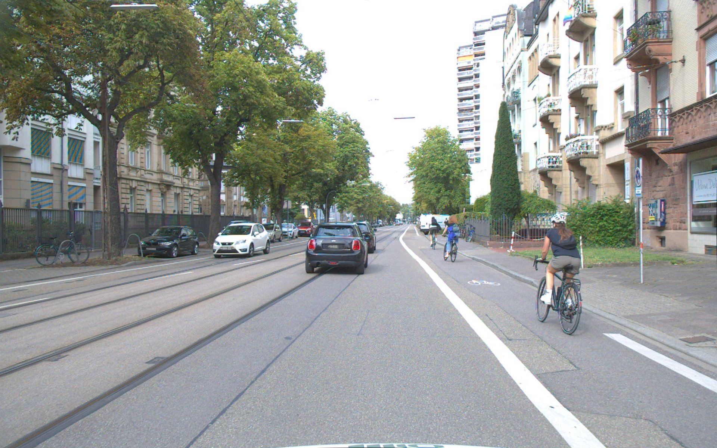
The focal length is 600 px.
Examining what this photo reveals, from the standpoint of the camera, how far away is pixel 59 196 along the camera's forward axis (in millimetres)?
37624

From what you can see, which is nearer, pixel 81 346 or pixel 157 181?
pixel 81 346

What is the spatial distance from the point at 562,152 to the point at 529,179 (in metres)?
12.6

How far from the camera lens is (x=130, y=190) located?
47.0 m

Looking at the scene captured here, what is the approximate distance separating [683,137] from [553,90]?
20.0 meters

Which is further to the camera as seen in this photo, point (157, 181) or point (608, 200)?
point (157, 181)

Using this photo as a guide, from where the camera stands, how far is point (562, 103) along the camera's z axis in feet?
127

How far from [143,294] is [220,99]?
64.1 feet

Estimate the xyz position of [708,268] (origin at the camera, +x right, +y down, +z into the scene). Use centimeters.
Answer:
(891, 119, 1561)

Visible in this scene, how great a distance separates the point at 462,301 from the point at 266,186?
41.6 meters

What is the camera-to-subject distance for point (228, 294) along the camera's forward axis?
12342mm

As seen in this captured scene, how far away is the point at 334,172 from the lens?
72.3 m

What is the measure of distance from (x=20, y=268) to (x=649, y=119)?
77.0ft

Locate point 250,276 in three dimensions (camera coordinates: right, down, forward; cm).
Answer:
(-309, 145, 1634)

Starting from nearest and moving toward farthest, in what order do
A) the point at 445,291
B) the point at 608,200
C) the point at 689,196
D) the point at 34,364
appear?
the point at 34,364 < the point at 445,291 < the point at 689,196 < the point at 608,200

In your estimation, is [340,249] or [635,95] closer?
[340,249]

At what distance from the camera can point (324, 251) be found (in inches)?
652

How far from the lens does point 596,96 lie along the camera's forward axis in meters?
31.4

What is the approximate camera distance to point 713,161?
21.4 m

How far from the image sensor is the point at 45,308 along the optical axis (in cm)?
1059

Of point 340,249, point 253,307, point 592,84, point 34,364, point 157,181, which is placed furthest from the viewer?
point 157,181

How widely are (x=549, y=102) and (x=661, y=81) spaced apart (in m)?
14.7

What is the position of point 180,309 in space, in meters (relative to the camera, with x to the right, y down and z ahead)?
(-3.15, 1.45, 10.30)
